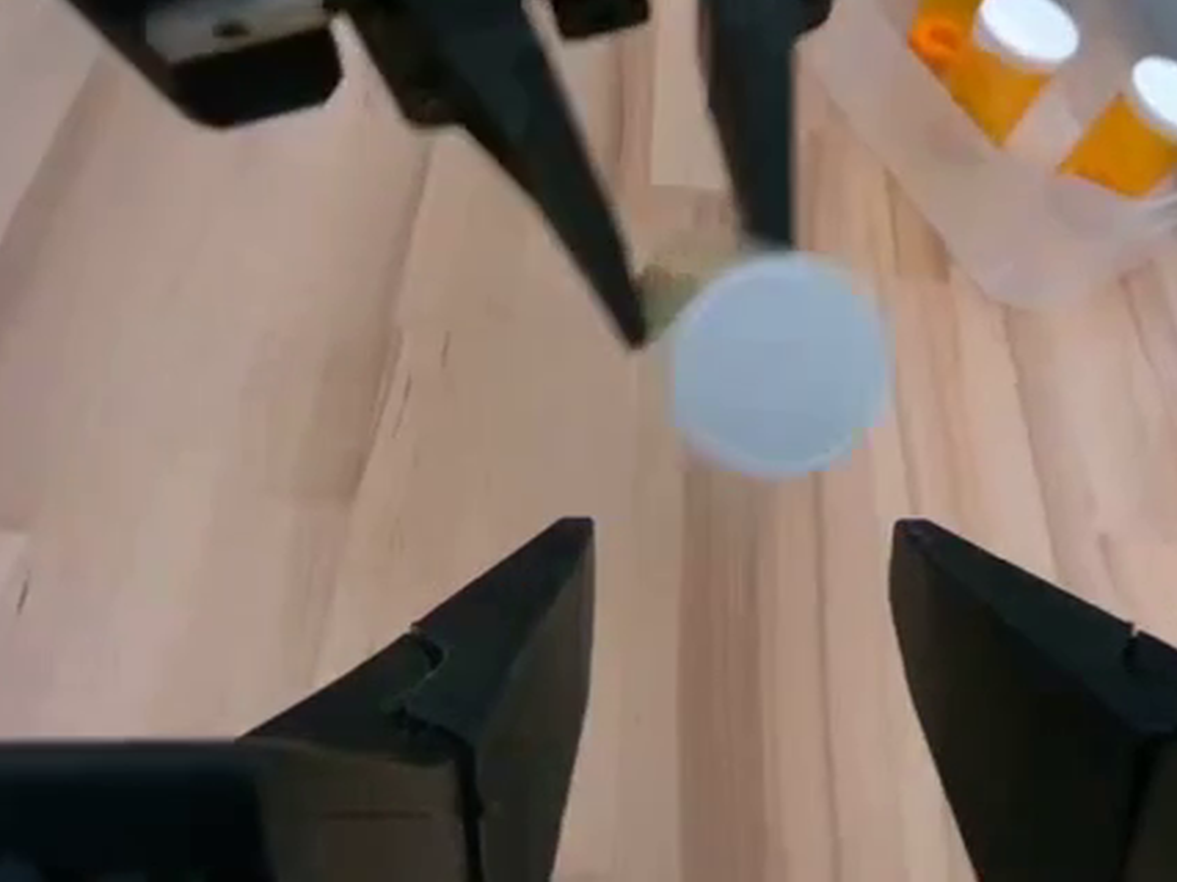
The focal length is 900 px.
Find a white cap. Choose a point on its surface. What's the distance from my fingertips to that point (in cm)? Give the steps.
Where the fingertips would meet: pixel (760, 550), depth ≈ 10.9 cm
White cap: pixel (778, 359), depth ≈ 10.7 cm
Ahead = object depth - fingertip depth = 10.7 - 10.9 = -0.2 cm
Right of the fingertips ≈ 0.2 cm
Down from the fingertips ≈ -2.3 cm
Distance = √(ahead² + right² + down²) = √((-0.2)² + 0.2² + (-2.3)²) = 2.3 cm
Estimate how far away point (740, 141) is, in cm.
15.3
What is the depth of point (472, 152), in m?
0.378
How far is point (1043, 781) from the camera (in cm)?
7.3
